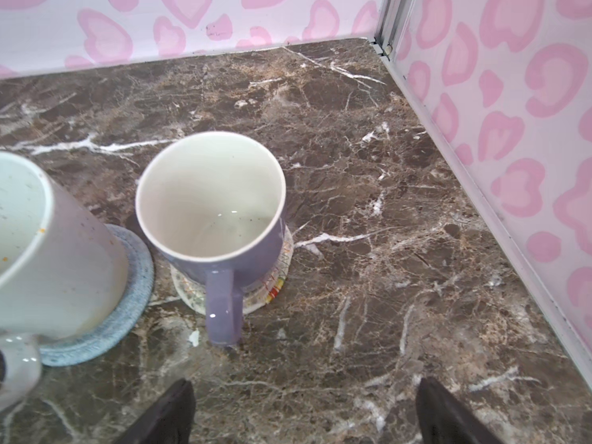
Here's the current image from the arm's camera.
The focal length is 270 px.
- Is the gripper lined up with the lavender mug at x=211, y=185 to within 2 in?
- No
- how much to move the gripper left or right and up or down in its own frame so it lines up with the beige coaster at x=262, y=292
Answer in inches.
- Left by 1.2 in / down by 2.0 in
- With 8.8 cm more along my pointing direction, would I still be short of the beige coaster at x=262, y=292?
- Yes
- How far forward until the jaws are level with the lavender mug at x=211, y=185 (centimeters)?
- 14.5 cm
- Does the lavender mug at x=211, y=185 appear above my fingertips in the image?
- Yes
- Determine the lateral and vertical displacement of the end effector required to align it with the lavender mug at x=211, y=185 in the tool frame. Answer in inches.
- Left by 2.7 in / up by 1.1 in
